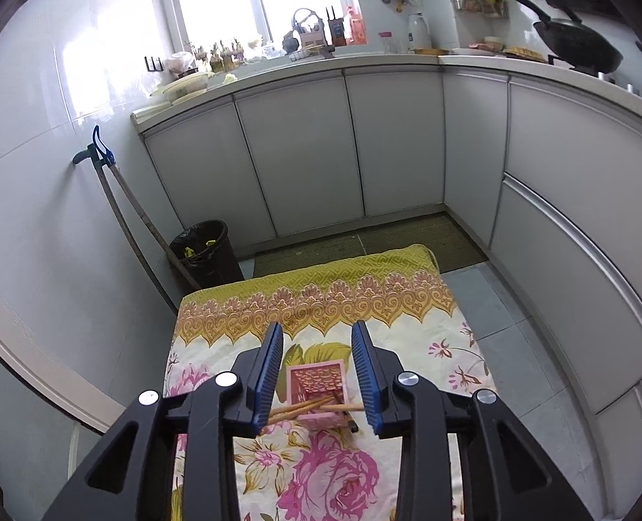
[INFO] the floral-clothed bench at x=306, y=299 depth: 543 mm
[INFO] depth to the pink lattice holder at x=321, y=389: 346 mm
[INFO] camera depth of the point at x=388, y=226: 1224 mm
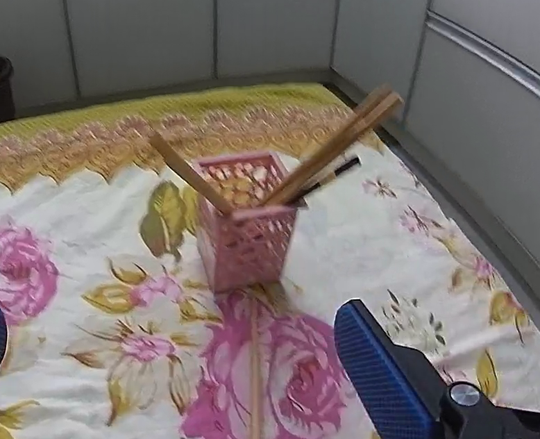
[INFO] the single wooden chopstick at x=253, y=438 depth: 292 mm
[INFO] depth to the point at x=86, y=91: 1071 mm
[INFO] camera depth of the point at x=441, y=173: 1034 mm
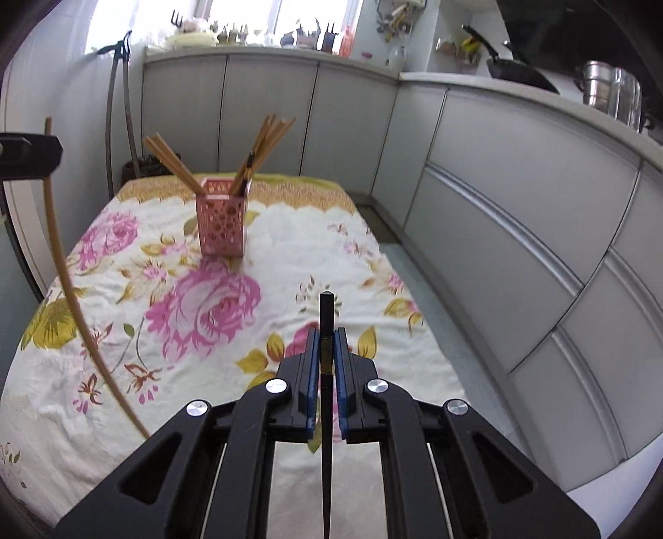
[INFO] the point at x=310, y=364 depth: 93 mm
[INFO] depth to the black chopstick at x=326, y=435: 118 mm
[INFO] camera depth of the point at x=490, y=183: 594 mm
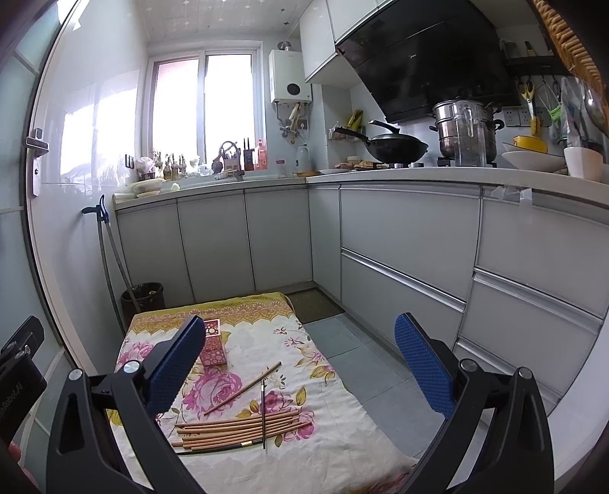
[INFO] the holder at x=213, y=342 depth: 520 mm
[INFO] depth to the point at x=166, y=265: 1240 mm
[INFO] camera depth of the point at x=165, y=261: 1231 mm
